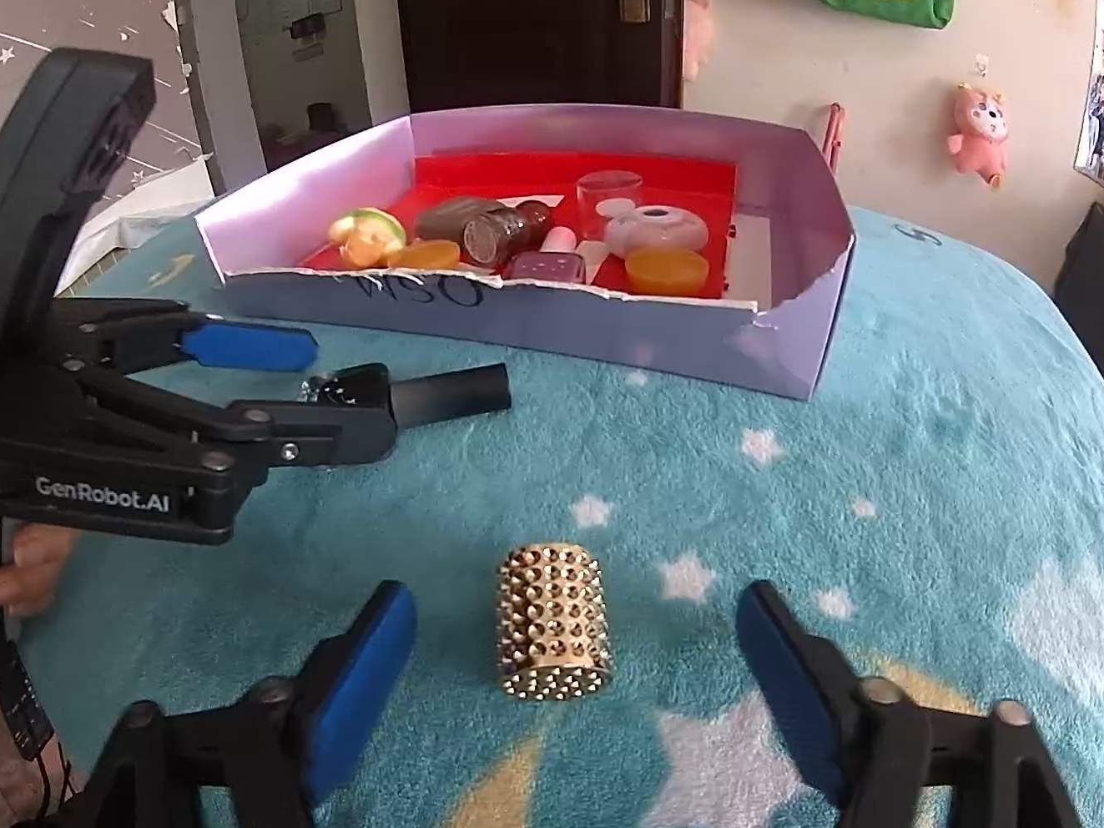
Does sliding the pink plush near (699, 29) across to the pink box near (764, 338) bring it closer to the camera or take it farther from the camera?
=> closer
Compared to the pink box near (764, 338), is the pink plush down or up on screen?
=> up
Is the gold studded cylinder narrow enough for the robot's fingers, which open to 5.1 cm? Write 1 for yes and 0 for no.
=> 1
